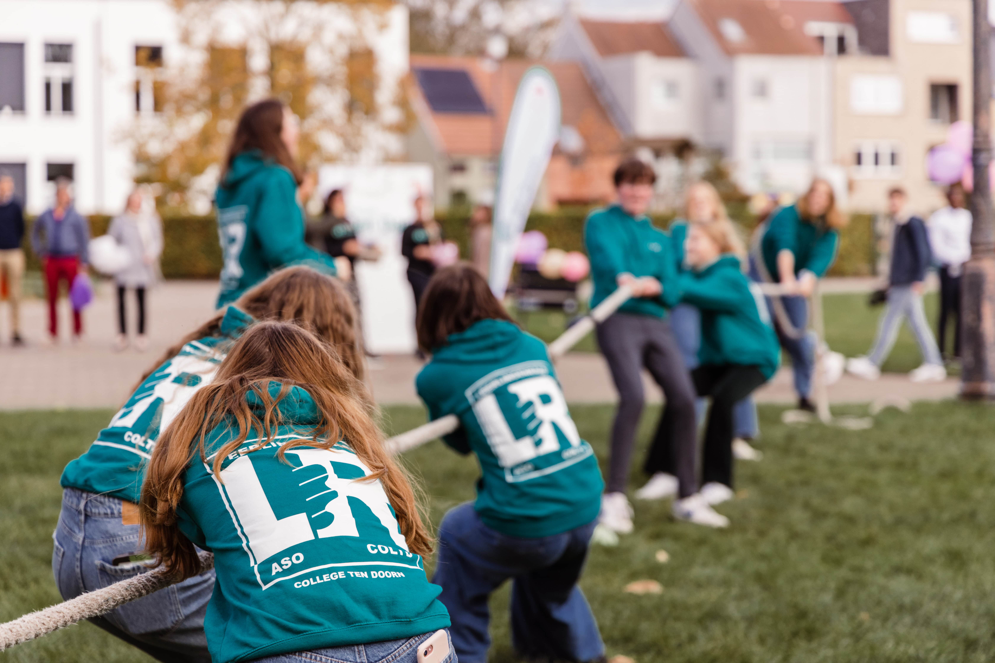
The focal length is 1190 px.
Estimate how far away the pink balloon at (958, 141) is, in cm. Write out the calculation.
Edge pixels: (967, 121), (967, 157)
Actual span ≈ 37.6 cm
Apparent span = 157 − 121 = 36 px
Distance from the camera = focal length × actual span ÷ apparent span = 1190 × 37.6 ÷ 36 = 1242.9 cm
